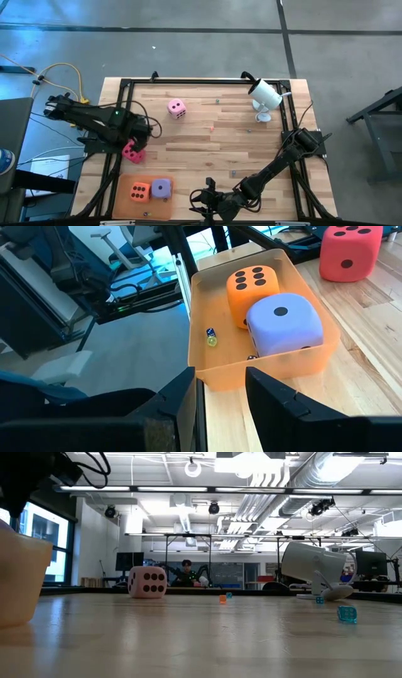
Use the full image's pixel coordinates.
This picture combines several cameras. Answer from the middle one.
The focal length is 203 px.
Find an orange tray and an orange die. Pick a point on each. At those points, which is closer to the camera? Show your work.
Orange tray: at (269, 365), depth ≈ 25.2 cm
Orange die: at (252, 286), depth ≈ 31.1 cm
Depths: 25.2 < 31.1
Answer: orange tray
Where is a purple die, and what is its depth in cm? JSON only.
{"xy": [284, 323], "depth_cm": 24.4}
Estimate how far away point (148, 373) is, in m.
1.509
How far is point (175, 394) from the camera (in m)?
0.072
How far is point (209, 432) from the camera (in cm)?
26.4
